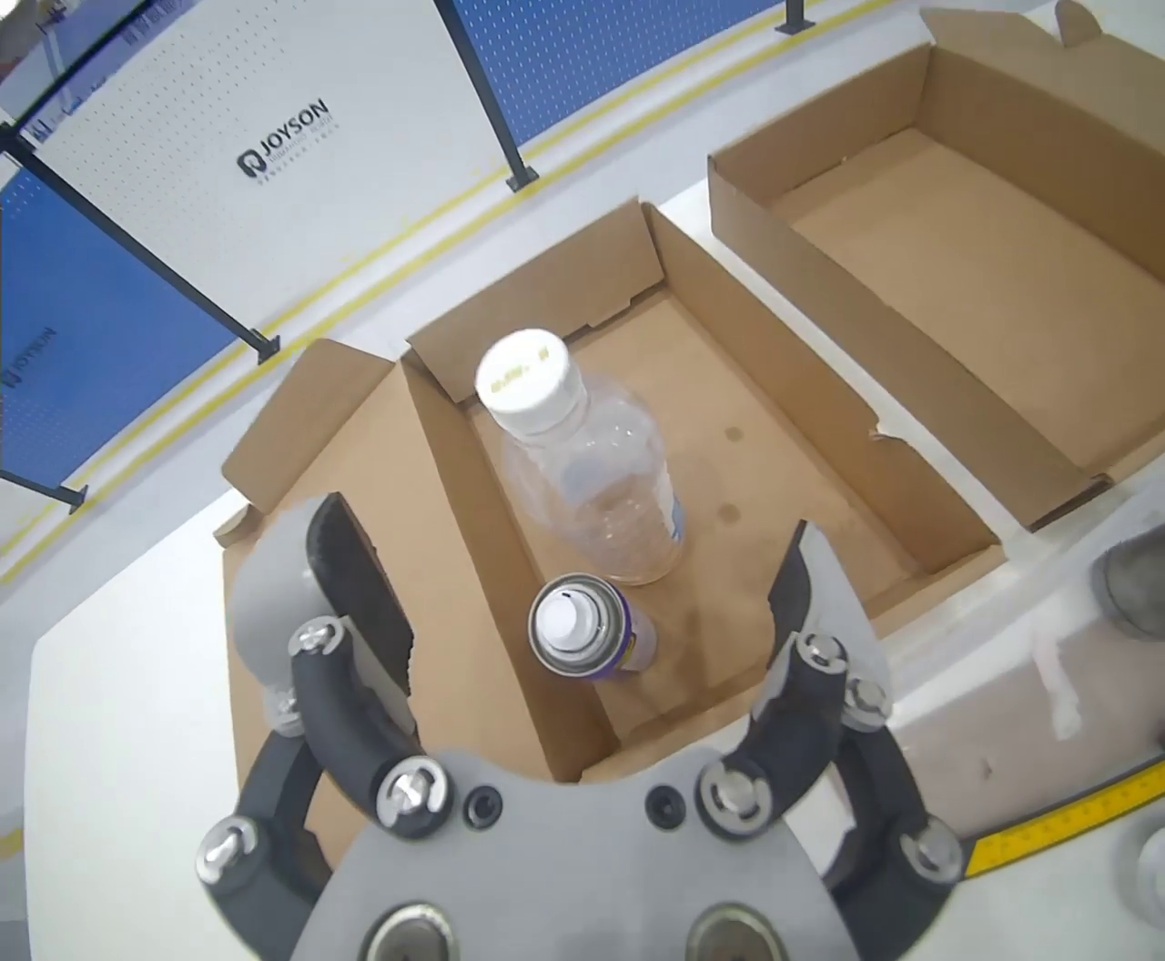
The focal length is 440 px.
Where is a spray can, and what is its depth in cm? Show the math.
Pixel: (584, 632)
Opposite edges: (592, 575), (592, 679)
Size in pixels = 679 - 575 = 104 px
True size ≈ 4.2 cm
Depth = focal length * true size / size in pixels = 440 * 4.2 / 104 = 17.8 cm
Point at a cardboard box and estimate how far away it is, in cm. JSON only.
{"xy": [801, 440], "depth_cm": 27.7}
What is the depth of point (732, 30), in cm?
180.2
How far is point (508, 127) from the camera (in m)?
1.825
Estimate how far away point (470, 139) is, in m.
1.810
